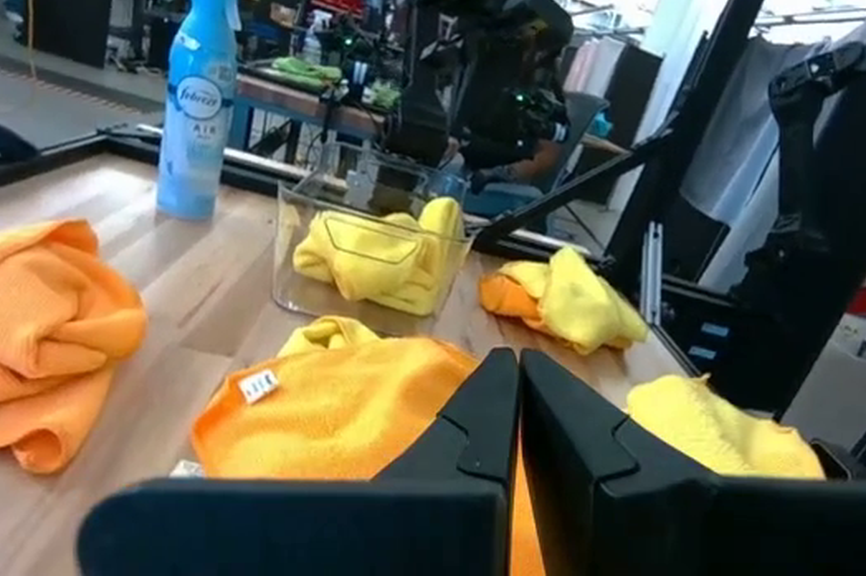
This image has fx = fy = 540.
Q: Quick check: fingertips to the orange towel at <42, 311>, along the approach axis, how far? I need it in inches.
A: 6.8 inches
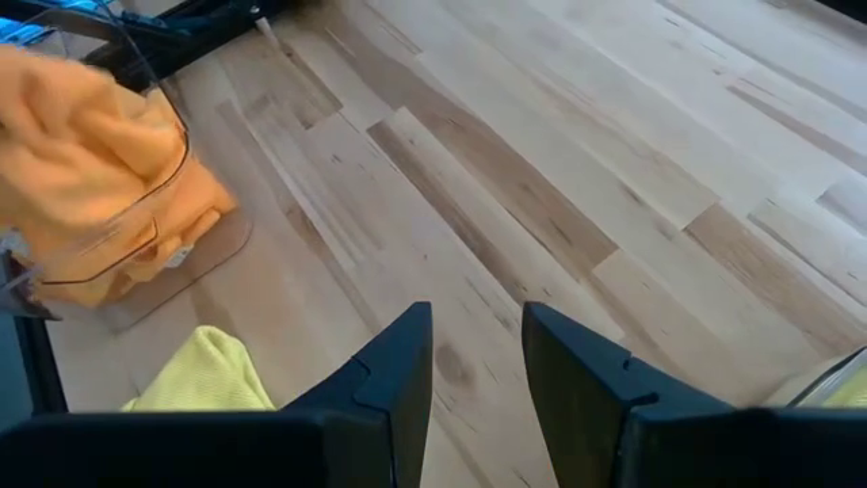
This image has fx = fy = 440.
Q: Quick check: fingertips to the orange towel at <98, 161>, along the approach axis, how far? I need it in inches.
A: 7.8 inches
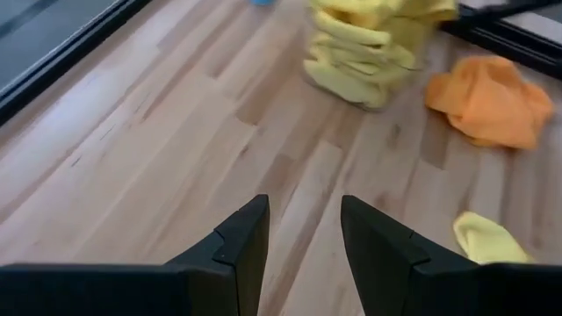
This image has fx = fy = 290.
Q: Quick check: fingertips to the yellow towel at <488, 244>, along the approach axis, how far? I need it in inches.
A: 7.7 inches
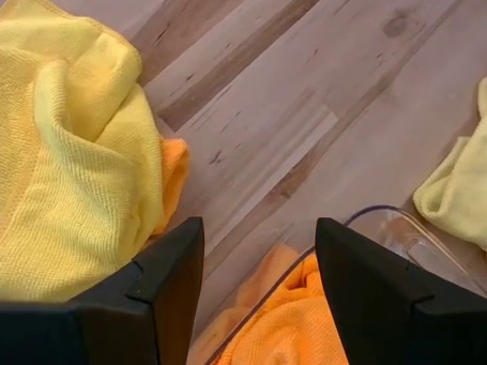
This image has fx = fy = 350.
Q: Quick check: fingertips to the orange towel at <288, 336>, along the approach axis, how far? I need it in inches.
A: 3.0 inches
